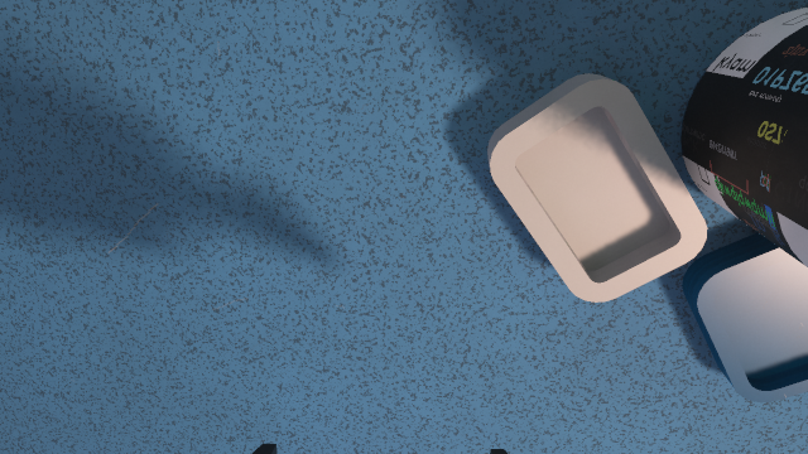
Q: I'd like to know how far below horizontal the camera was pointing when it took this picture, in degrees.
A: 66
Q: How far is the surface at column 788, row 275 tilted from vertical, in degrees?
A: 90
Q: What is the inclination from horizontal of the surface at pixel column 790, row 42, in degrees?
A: 90
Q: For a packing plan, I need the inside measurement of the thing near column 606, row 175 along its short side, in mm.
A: 36
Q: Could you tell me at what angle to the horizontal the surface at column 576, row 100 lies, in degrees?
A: 0
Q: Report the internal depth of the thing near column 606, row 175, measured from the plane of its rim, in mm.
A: 10
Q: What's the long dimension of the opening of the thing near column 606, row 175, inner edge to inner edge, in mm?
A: 63
